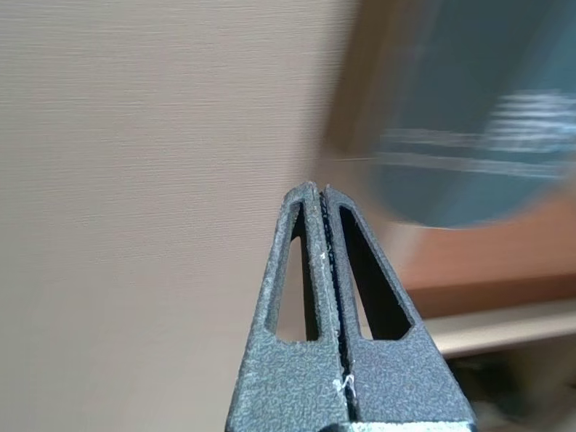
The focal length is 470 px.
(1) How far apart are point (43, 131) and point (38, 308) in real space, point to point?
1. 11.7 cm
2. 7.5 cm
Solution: 1
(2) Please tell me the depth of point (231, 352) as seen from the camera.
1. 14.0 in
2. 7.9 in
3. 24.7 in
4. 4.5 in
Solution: 1
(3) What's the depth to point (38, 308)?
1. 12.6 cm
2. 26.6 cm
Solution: 2
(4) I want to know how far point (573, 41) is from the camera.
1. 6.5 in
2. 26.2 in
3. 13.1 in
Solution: 1
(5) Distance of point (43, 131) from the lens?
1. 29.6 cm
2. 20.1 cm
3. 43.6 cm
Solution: 2
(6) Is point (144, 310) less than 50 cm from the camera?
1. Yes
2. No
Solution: 1
